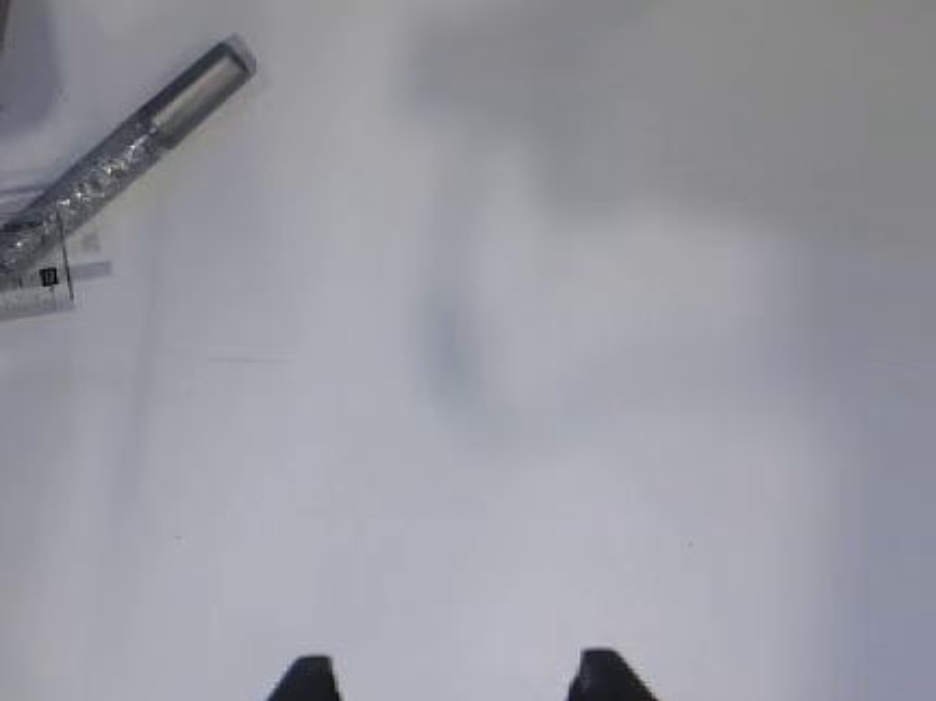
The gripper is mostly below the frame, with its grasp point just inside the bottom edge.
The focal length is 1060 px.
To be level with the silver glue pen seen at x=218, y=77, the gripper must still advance 23 cm.
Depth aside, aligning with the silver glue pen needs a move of 6 cm to the left and 5 cm up.
